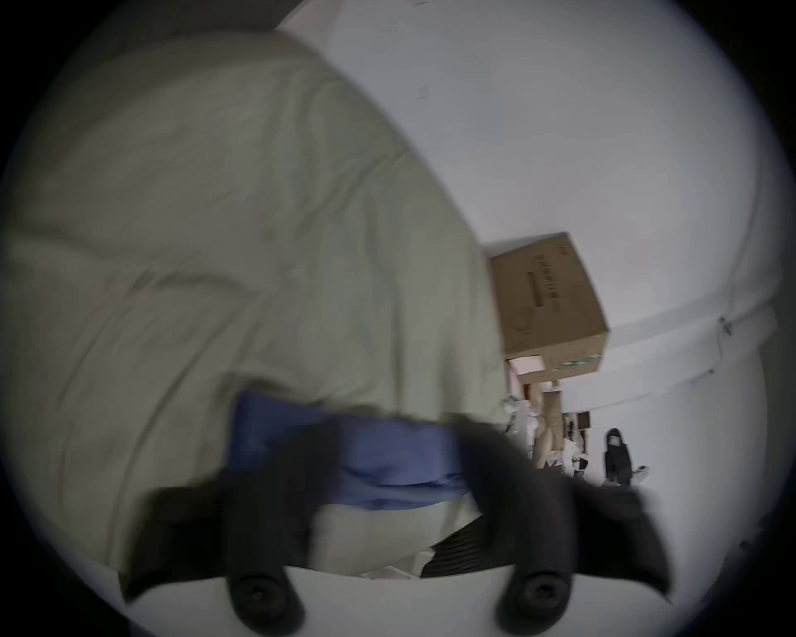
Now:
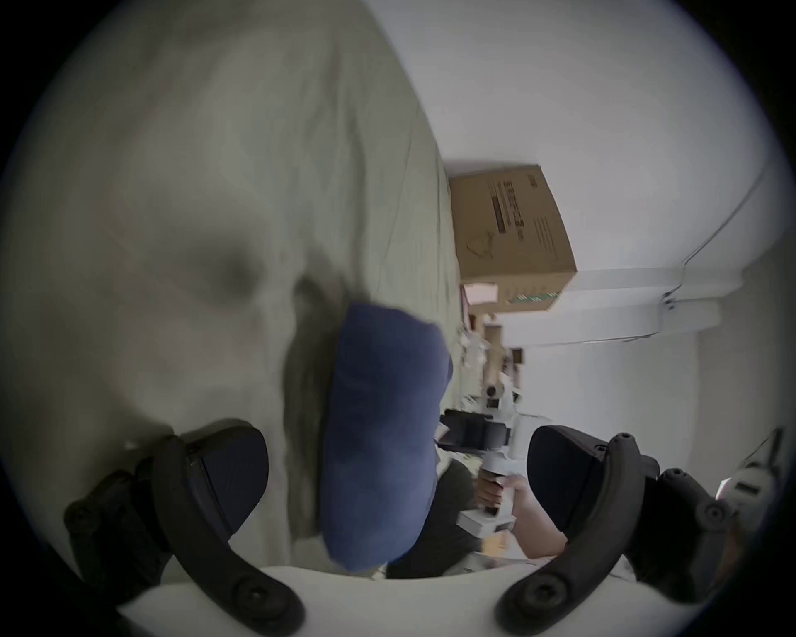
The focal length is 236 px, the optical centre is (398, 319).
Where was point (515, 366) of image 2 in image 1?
[582, 431]
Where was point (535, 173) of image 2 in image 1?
[564, 242]
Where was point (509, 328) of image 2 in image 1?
[567, 392]
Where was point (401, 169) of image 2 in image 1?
[439, 291]
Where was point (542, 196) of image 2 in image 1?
[573, 264]
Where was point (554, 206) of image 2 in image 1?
[584, 271]
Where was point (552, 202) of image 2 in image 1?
[582, 268]
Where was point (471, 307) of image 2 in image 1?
[522, 378]
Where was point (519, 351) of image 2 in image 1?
[585, 415]
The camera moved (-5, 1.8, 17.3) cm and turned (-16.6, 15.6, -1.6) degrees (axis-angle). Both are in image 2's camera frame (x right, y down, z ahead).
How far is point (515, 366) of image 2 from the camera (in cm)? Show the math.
In image 1: (582, 431)
Lens distortion: too large to triangulate
Depth ≈ 303.3 cm
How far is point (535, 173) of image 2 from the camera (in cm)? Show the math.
In image 1: (564, 242)
Lens distortion: too large to triangulate
Depth ≈ 86.9 cm
